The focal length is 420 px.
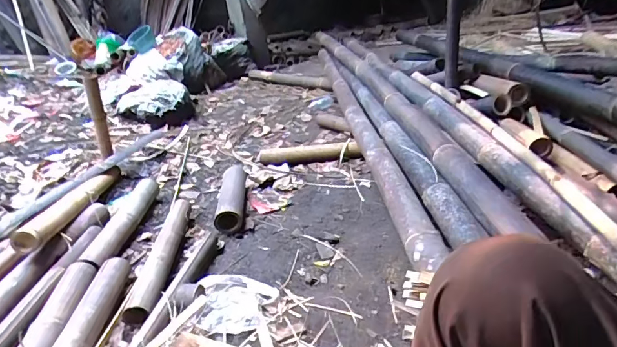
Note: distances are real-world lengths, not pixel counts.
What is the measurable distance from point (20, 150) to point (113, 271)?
46.04 inches

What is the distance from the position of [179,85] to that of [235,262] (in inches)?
57.81

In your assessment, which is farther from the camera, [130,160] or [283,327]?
[130,160]

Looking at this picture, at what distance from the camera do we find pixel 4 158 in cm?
179.9

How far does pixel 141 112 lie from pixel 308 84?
1.162 metres

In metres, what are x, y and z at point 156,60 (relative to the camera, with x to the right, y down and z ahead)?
(-0.927, -0.691, 2.567)

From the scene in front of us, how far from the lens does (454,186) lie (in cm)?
111.5

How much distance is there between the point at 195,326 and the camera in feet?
3.100

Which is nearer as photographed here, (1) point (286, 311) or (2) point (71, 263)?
(1) point (286, 311)

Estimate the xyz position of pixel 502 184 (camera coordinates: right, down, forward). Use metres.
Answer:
(0.530, 0.031, 1.151)

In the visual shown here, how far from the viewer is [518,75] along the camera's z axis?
1.587 meters

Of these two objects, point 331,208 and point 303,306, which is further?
point 331,208

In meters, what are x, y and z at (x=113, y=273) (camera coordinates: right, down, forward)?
(-0.503, 0.257, 1.085)

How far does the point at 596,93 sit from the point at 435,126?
49.2cm

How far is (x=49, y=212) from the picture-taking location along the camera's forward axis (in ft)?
3.992

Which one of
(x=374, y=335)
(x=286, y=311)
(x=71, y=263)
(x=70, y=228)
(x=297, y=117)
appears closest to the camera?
(x=374, y=335)

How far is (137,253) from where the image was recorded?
1251mm

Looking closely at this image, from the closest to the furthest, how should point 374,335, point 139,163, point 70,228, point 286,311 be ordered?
point 374,335
point 286,311
point 70,228
point 139,163

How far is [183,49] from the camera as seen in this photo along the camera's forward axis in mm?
2689

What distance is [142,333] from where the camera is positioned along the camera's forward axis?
961 mm

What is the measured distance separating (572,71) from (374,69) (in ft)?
2.909

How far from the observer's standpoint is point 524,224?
0.952 meters

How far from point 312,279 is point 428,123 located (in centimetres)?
70.2
